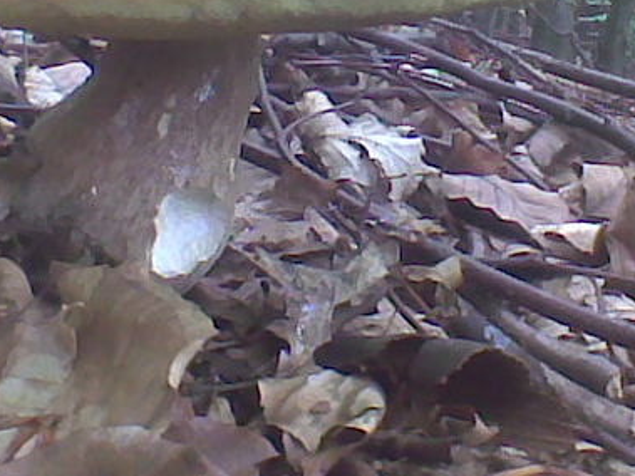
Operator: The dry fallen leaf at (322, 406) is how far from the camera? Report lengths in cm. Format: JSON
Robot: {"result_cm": 53.5}
